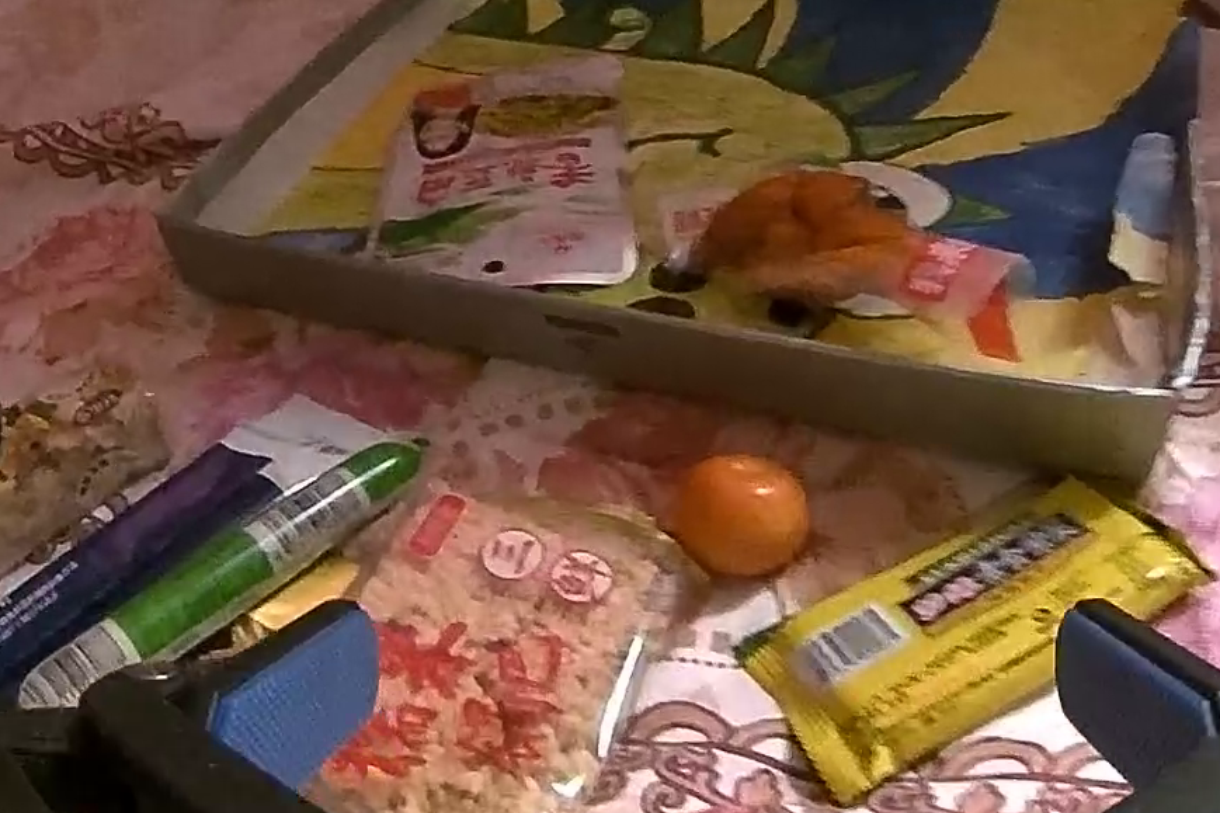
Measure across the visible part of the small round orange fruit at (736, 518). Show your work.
Real size ≈ 3.3 cm
Edge pixels: (736, 452), (736, 582)
Size in the image = 582 - 452 = 130 px
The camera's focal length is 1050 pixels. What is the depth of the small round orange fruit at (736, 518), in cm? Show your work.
Distance = focal length * real size / size in the image = 1050 * 3.3 / 130 = 26.7 cm
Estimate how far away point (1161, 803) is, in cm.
6.8
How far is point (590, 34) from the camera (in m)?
0.483
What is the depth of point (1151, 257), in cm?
31.7
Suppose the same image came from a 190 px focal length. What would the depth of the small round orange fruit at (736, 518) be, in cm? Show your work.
Distance = focal length * real size / size in the image = 190 * 3.3 / 130 = 4.8 cm
